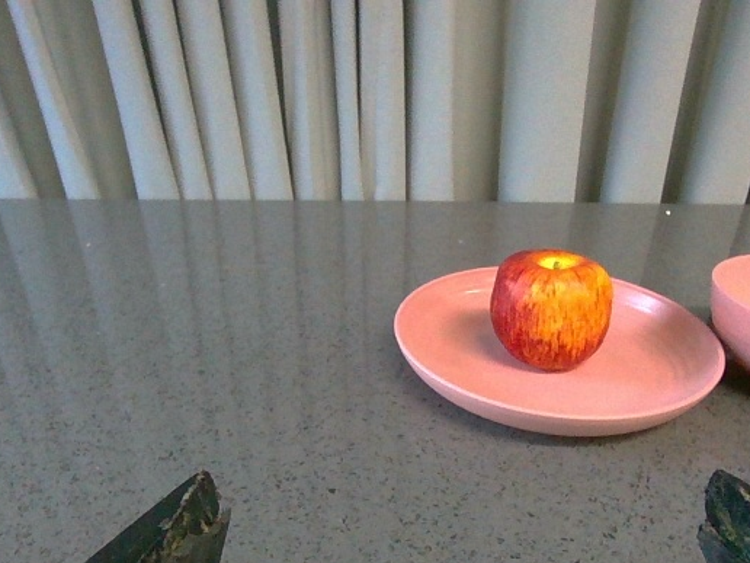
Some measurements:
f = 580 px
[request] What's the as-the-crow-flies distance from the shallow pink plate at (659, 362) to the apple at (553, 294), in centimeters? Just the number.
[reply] 9.2
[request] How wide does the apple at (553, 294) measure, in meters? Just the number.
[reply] 0.068
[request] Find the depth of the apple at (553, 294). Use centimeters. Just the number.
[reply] 31.8
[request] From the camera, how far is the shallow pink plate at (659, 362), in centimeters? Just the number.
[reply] 35.6
